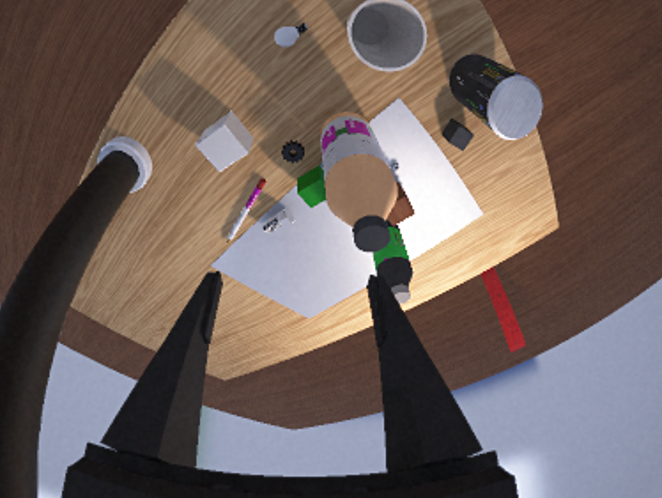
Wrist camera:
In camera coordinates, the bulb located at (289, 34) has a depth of 27.0 centimeters.
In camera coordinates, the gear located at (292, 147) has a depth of 38.4 centimeters.
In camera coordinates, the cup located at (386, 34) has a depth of 29.0 centimeters.
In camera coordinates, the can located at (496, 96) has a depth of 24.6 centimeters.
